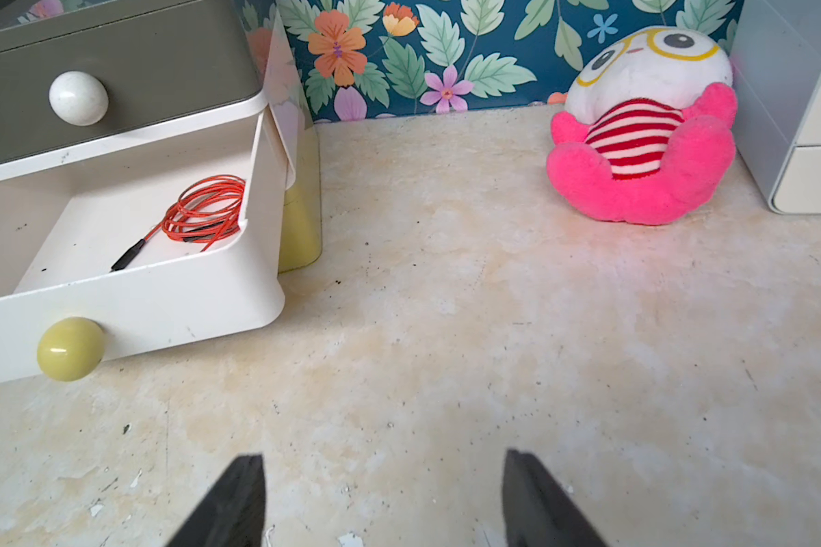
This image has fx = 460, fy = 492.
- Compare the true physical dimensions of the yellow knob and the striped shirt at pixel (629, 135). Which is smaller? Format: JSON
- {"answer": "yellow knob"}
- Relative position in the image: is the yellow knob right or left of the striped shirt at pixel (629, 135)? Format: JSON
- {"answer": "left"}
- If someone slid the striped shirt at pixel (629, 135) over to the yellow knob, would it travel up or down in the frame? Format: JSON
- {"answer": "down"}
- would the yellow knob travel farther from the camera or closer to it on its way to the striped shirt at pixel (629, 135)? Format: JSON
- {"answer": "farther"}
